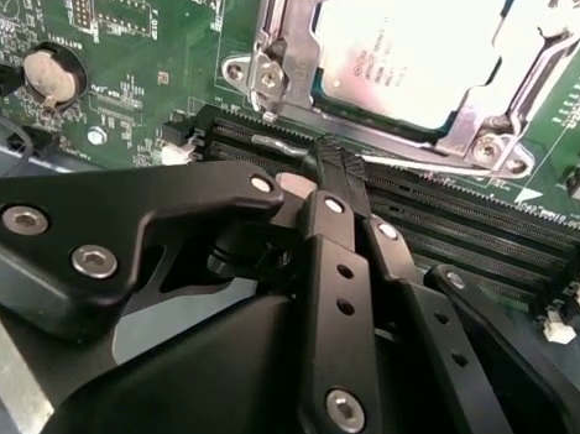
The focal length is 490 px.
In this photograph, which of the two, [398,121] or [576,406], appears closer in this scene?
[576,406]

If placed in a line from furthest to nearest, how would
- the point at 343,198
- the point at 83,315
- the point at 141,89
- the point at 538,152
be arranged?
the point at 141,89 → the point at 538,152 → the point at 343,198 → the point at 83,315

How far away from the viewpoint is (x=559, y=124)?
0.140m

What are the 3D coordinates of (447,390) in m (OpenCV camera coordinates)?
(0.024, 0.027, 0.077)

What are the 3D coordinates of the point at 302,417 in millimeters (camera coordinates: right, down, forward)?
(2, 25, 62)

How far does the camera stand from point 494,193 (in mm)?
163

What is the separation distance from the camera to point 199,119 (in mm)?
163

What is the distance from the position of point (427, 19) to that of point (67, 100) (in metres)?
0.129

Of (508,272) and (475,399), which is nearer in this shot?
(475,399)

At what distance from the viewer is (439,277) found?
121 millimetres

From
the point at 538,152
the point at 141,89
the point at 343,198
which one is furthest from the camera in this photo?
the point at 141,89

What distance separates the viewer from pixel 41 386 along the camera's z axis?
62mm

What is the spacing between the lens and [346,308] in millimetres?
86

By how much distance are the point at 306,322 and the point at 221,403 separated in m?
0.019

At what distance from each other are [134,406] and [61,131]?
0.167 meters

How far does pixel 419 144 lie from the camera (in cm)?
15.1

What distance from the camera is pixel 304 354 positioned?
71 mm

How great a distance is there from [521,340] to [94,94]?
0.160 meters

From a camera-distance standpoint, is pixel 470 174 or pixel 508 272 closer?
pixel 470 174

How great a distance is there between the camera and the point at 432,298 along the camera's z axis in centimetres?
10.1

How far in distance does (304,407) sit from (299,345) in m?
0.012

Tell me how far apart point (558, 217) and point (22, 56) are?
197 millimetres

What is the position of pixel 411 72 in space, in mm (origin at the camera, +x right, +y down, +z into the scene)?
(34, -40, 134)
